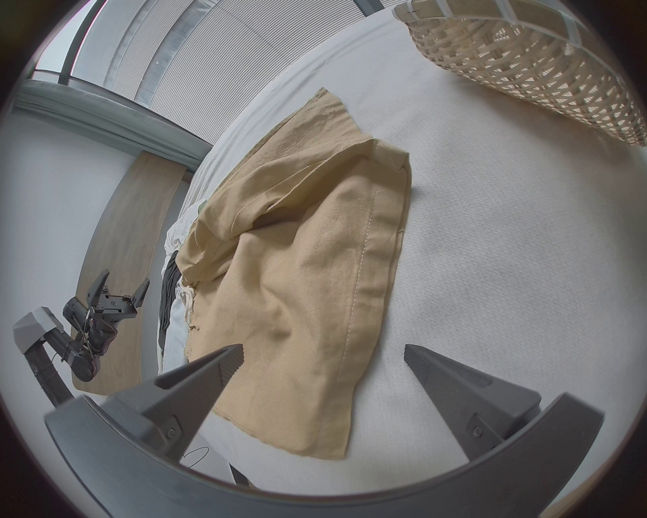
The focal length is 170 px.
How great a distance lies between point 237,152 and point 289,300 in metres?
0.49

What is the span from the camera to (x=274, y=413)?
95mm

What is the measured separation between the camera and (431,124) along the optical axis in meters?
0.10

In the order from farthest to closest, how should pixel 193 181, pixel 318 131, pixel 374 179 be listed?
pixel 193 181 → pixel 318 131 → pixel 374 179

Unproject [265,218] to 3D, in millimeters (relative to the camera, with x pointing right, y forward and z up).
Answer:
(-50, 146, 36)

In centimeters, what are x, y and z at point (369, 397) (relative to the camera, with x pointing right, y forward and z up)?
(2.9, 9.3, -8.8)

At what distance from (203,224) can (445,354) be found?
9.64 inches

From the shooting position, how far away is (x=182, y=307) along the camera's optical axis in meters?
0.36

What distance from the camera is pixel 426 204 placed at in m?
0.10

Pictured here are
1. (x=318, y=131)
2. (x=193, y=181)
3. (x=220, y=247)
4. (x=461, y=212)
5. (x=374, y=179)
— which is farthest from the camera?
(x=193, y=181)

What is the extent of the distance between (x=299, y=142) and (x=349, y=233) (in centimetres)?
14.2

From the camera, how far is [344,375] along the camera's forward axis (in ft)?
0.30

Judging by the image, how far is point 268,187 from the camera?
14.0 cm

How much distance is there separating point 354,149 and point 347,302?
0.10 m

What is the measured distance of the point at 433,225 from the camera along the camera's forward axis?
9.5cm

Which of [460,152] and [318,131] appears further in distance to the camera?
[318,131]

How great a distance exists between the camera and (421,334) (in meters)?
0.09

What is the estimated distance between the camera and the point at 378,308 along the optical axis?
9.7cm

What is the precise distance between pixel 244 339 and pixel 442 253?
0.14 metres

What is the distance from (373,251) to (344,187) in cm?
4.6

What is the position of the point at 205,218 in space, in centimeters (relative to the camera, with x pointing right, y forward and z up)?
(-12.9, 16.7, 4.6)

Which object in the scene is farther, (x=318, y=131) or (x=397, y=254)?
(x=318, y=131)

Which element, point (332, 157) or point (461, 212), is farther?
point (332, 157)
